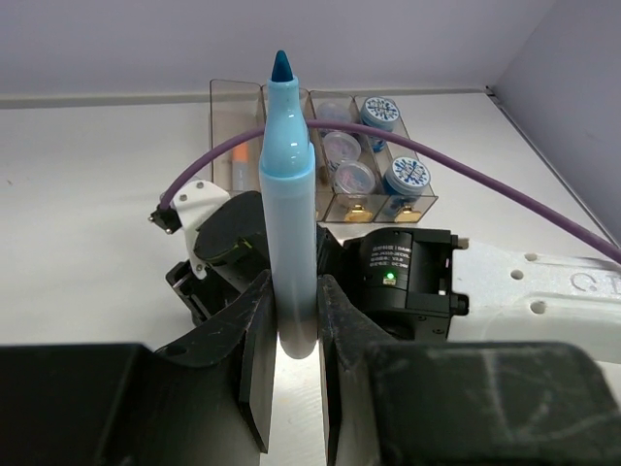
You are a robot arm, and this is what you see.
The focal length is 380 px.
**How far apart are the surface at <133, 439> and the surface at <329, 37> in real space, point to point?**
Approx. 73.1 centimeters.

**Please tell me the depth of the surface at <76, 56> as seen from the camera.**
Approx. 54.4 centimeters.

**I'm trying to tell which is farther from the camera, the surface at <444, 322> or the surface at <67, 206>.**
The surface at <67, 206>.

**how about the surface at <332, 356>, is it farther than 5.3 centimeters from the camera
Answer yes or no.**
No.

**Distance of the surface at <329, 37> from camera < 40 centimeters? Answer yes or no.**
No.

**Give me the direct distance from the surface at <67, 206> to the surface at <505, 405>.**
Approx. 54.4 centimeters.

